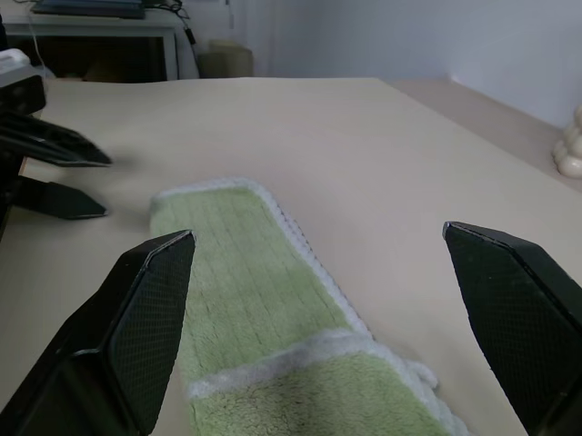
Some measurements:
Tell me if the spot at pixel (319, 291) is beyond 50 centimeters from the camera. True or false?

False.

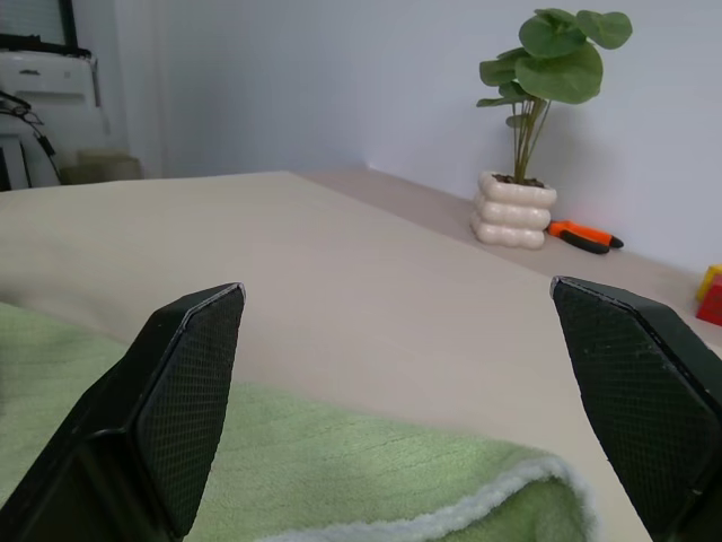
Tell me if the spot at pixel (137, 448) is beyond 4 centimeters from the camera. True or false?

True.

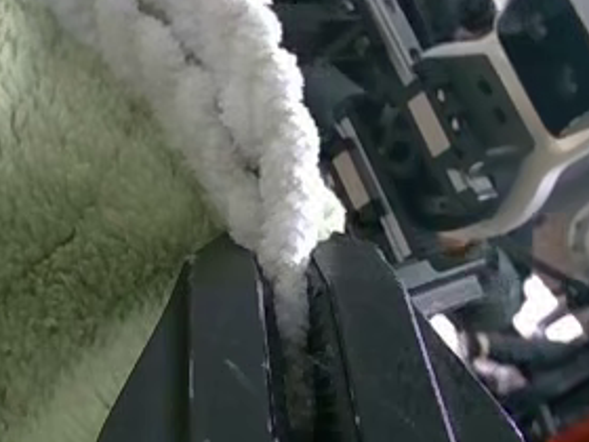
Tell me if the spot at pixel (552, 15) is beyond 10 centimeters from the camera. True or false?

True.

